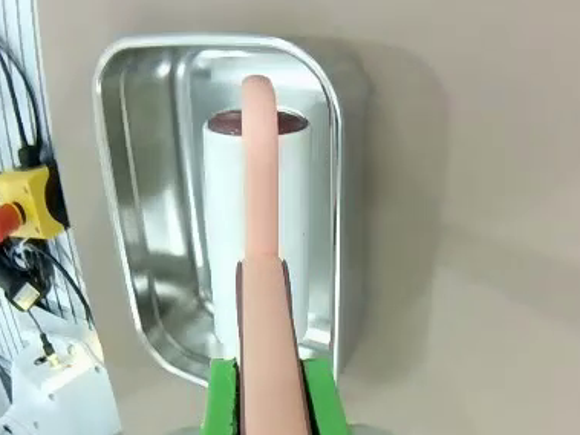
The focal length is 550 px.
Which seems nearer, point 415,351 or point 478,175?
point 478,175

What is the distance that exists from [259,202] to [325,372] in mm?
65

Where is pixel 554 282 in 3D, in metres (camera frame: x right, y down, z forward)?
(0.124, 0.029, 0.239)

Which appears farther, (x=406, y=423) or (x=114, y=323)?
(x=114, y=323)

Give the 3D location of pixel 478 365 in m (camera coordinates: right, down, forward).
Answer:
(0.100, 0.077, 0.276)

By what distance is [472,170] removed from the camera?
0.791ft

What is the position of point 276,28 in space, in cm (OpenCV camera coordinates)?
(-0.7, -9.2, 26.2)

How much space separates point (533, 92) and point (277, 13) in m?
0.124

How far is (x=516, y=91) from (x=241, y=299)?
144 mm

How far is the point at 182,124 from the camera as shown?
0.994 feet

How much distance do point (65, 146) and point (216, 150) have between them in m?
0.214

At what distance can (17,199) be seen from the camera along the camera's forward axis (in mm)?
584

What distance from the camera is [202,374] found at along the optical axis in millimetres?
299

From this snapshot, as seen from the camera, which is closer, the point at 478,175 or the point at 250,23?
the point at 478,175

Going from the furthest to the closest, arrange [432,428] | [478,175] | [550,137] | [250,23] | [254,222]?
[432,428] > [250,23] > [478,175] > [550,137] > [254,222]

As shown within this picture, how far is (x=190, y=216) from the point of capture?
0.324 m

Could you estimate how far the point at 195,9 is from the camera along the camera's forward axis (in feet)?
0.916

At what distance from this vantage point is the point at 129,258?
0.962 ft

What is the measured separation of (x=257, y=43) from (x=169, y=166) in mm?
125

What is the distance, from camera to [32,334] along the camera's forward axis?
2.521 ft

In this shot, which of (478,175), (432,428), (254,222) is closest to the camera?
(254,222)

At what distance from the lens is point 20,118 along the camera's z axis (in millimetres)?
608
